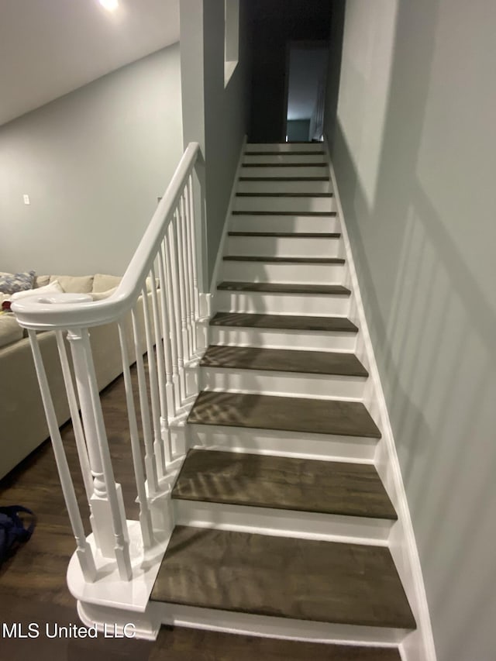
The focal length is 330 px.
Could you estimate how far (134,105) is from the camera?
3654 mm

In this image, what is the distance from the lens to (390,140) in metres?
1.43

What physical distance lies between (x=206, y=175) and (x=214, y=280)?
564mm

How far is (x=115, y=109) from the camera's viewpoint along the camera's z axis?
369 cm

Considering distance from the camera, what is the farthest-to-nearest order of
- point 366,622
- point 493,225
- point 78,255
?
point 78,255
point 366,622
point 493,225

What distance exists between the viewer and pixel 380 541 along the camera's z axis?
1.24 m

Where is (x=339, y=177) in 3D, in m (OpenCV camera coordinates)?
(0.68, -1.13, 2.45)

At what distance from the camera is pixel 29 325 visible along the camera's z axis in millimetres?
751

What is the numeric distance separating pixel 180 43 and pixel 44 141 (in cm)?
340

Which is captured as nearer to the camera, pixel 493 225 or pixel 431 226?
pixel 493 225

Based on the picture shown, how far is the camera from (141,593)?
3.37ft

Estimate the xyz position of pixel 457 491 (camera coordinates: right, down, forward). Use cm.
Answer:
(56, 43, 88)

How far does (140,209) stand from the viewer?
3.96 metres

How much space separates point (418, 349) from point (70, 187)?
437cm

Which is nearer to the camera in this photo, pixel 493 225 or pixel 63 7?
pixel 493 225

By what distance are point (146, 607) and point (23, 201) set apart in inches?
185

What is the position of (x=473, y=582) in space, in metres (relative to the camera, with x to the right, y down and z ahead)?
(0.55, 0.61, 0.80)

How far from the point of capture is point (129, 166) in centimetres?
385

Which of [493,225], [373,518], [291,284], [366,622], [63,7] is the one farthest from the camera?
[63,7]

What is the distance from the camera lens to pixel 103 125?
376 centimetres

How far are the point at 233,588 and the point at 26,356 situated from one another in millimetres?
1521

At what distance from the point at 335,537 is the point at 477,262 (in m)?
1.08

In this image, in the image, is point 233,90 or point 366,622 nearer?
point 366,622
